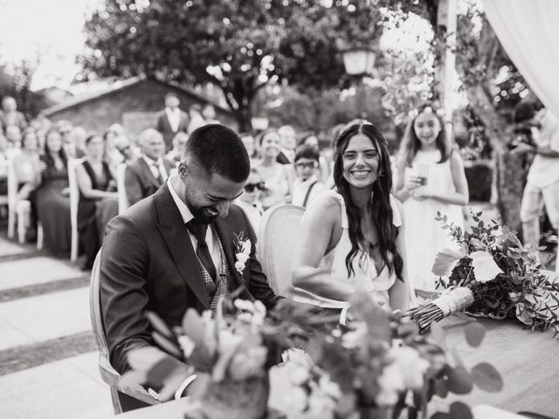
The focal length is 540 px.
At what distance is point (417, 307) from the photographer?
215 centimetres

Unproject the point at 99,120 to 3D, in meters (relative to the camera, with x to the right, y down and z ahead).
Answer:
(-7.08, -3.51, 21.23)

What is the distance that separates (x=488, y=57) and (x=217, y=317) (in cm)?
633

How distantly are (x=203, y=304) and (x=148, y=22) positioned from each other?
1773 centimetres

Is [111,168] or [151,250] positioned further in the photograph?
[111,168]

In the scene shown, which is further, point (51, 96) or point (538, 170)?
point (51, 96)

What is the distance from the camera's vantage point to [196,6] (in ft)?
57.9

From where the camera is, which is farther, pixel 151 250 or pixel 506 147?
pixel 506 147

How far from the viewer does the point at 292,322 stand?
113 centimetres

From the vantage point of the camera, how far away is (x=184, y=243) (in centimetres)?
211

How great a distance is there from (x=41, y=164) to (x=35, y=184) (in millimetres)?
399

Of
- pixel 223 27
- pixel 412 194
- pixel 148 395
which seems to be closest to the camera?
pixel 148 395

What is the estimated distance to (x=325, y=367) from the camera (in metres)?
1.03

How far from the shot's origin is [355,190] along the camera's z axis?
2846mm

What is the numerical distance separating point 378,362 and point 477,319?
4.94 ft

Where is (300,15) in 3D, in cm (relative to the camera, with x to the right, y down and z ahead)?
(71, -647, 1800)

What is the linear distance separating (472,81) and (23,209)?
6.93 metres

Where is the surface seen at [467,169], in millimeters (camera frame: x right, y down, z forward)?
(4767, -1006, 13703)

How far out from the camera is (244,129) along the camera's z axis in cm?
2152

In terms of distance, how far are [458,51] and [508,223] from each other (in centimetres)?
317

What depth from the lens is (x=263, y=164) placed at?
630 centimetres

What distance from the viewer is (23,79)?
1744cm

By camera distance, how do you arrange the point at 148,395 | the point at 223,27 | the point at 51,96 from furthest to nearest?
the point at 51,96
the point at 223,27
the point at 148,395
